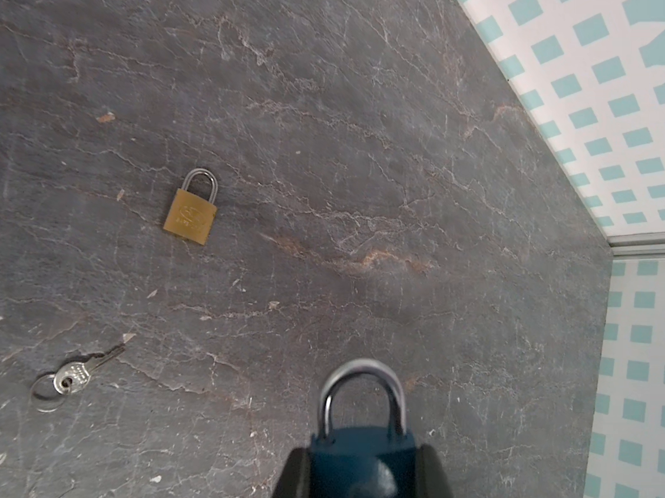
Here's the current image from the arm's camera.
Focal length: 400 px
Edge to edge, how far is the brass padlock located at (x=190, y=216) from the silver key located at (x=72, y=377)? 6.2 cm.
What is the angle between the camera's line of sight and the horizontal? 53 deg.
